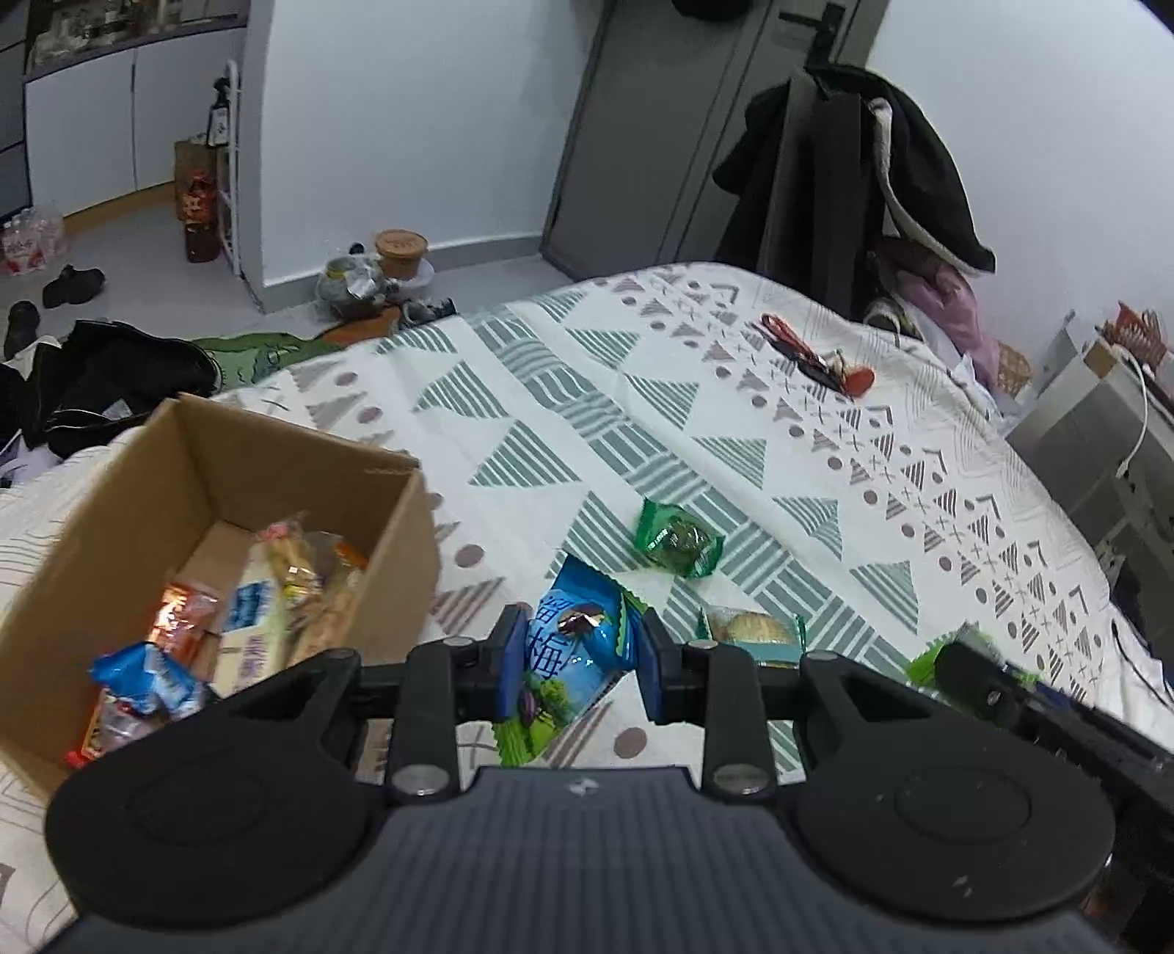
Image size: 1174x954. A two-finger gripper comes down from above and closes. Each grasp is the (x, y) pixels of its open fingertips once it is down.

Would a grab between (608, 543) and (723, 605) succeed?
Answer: No

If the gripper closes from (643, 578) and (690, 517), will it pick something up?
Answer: Yes

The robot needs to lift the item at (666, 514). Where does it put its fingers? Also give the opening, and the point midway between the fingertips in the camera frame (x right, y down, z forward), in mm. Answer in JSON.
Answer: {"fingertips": [[622, 521], [727, 574]], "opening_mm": 76, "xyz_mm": [60, 38, 346]}

